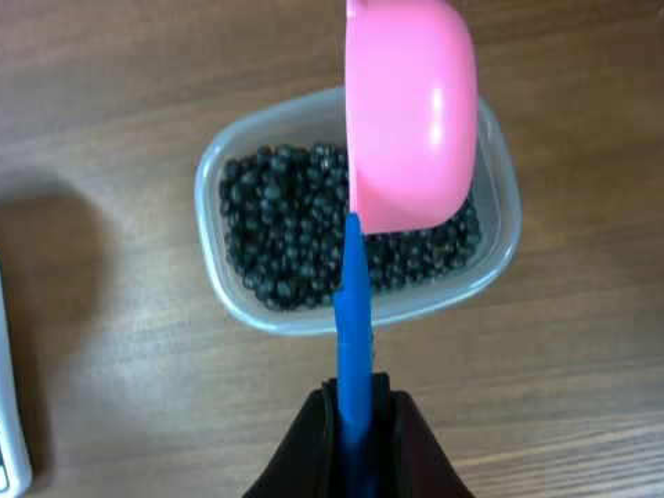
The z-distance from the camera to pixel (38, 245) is 33cm.
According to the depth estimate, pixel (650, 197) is 27cm from the camera.
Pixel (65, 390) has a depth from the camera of 32cm.
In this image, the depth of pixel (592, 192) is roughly 28cm.
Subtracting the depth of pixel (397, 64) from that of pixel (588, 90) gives 17cm.
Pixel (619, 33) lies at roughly 28cm from the camera.
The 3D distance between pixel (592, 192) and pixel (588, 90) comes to 7cm.
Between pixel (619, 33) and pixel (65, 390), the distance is 44cm.
